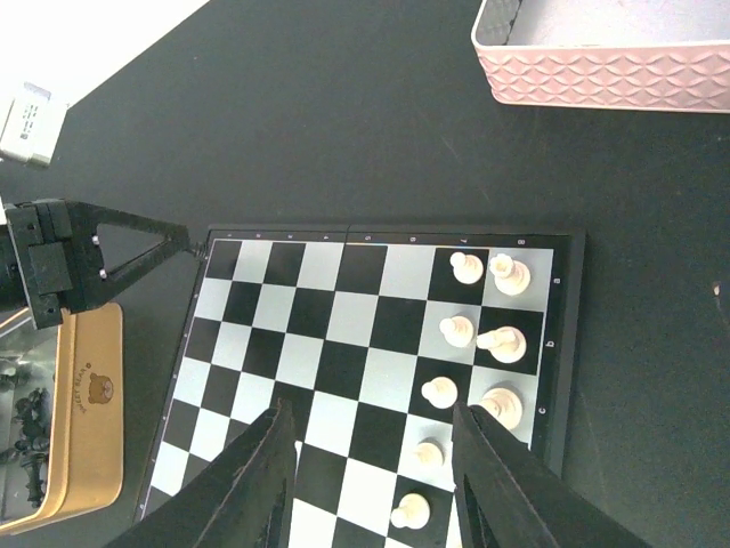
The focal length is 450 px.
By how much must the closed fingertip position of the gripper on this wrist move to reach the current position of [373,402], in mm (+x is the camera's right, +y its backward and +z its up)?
(5, -157, -38)

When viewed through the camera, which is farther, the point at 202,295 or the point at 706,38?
the point at 202,295

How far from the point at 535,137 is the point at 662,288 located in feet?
0.36

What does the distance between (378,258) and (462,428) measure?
192 millimetres

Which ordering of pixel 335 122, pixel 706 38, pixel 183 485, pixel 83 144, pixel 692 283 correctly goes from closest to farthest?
1. pixel 692 283
2. pixel 706 38
3. pixel 183 485
4. pixel 335 122
5. pixel 83 144

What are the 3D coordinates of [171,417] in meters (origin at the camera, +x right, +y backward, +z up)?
(-0.141, -0.332, -0.106)

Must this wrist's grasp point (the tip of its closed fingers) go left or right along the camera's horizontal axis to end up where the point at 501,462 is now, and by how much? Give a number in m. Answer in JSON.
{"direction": "right", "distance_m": 0.019}

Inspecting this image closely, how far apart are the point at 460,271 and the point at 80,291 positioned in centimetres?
21.7

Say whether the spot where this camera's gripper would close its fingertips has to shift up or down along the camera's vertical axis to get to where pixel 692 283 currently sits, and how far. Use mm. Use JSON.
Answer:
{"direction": "up", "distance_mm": 29}

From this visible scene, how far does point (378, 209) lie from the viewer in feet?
1.00

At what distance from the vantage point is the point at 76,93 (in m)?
0.66

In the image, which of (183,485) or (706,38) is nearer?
(706,38)

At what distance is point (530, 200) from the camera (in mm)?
254

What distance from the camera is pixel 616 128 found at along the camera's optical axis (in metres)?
0.24

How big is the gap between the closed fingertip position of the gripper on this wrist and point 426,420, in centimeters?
14.9

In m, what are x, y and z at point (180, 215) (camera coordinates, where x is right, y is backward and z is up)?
(-0.170, -0.420, 0.057)

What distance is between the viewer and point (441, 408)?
0.23 meters

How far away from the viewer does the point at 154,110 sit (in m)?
0.50

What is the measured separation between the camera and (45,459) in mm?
416

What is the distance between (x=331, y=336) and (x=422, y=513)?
0.363 ft

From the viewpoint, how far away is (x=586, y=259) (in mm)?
230

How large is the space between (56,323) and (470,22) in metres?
0.32

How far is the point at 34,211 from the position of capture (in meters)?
0.23

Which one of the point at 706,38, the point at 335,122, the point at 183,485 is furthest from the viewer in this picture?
the point at 335,122

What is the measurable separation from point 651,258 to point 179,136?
43.1 centimetres

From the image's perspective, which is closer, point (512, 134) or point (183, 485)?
point (512, 134)

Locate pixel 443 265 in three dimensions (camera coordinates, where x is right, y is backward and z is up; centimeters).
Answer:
(4.7, -25.4, 0.6)
